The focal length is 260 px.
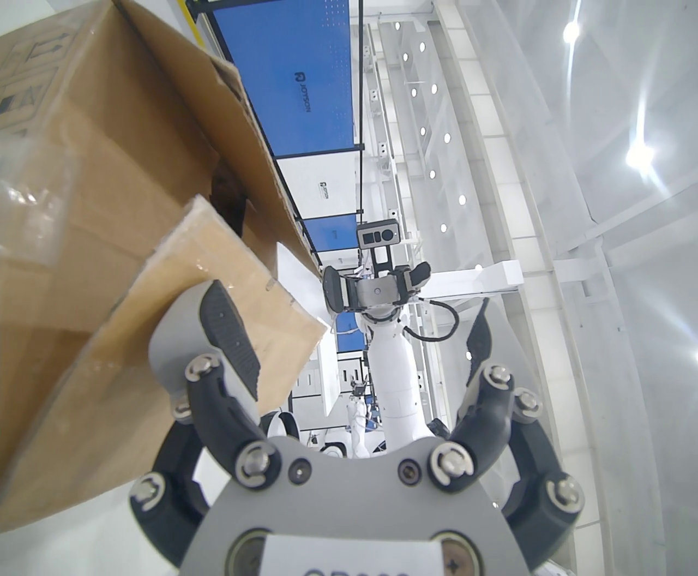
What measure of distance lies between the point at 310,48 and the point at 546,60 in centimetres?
417.2

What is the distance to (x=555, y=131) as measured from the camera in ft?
12.669

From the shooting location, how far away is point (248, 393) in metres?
0.088

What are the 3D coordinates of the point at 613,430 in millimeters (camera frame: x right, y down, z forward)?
(3808, 2129, 3540)

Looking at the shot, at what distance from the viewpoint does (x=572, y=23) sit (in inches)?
124.76

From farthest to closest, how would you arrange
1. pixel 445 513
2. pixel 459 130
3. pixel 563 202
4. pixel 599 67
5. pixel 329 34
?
pixel 459 130 > pixel 563 202 > pixel 599 67 > pixel 329 34 > pixel 445 513

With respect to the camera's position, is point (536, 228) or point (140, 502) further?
point (536, 228)

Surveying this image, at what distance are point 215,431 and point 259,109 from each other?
2953mm

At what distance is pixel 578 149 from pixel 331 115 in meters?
3.689

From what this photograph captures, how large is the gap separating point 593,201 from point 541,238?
36.45 inches

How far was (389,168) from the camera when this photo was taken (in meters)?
6.244

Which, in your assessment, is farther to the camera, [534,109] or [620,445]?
[534,109]

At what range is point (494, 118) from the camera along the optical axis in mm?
4729

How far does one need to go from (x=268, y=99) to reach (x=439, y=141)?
4698 millimetres

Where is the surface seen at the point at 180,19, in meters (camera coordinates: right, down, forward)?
(-1.073, -1.628, 1.431)

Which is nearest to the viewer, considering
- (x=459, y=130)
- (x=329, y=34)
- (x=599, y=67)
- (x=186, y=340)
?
(x=186, y=340)

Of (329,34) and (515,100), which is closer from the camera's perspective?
(329,34)

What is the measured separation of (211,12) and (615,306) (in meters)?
5.398

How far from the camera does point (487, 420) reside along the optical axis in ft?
0.224

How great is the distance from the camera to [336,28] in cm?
176.9

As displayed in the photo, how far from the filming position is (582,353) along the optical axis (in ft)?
13.098

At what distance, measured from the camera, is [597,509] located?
3.769 metres

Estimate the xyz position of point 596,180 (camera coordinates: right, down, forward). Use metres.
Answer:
(3.362, -1.508, 3.431)
